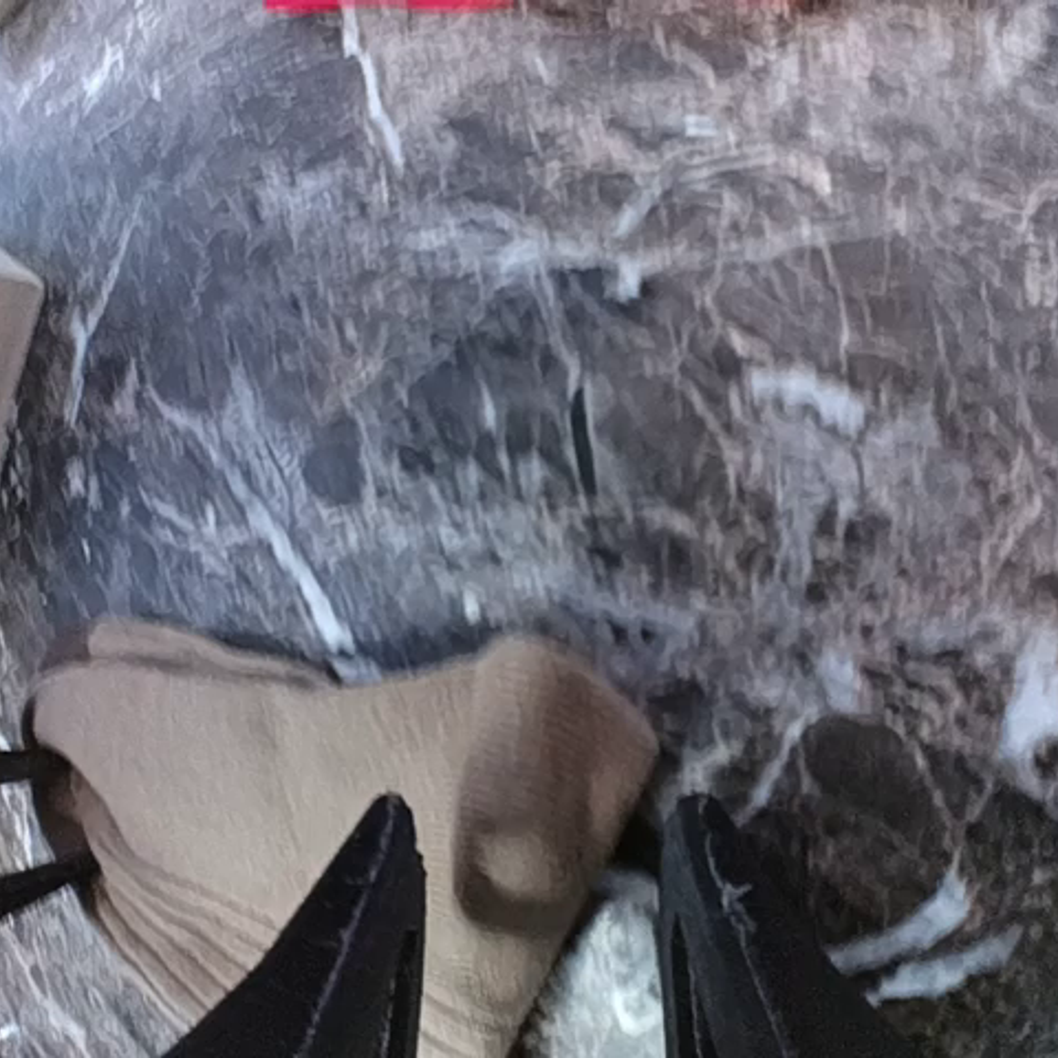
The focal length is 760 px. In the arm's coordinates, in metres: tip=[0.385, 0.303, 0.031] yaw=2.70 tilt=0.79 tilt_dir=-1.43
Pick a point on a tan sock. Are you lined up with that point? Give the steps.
Tan sock: pixel (232, 765)
Going straight down, the gripper lands at: (615, 760)
Gap right in the image ~ -0.078 m
Gap up in the image ~ -0.013 m
Image right, in the arm's axes = (cos(yaw), sin(yaw)) = (cos(2.70), sin(2.70)) = (-0.904, 0.427)
Image up, in the arm's axes = (-sin(yaw), cos(yaw)) = (-0.427, -0.904)
Move = gap right * image right + gap up * image up = -0.078 * (-0.904, 0.427) + (-0.013) * (-0.427, -0.904) = (0.076, -0.022) m
Goal = tip + move = (0.385, 0.303) + (0.076, -0.022) = (0.461, 0.281) m
Distance to move = sqrt(0.076**2 + (-0.022)**2) = 0.079 m
Lined up (within 0.02 m)? 0.079 >= 0.02, so no
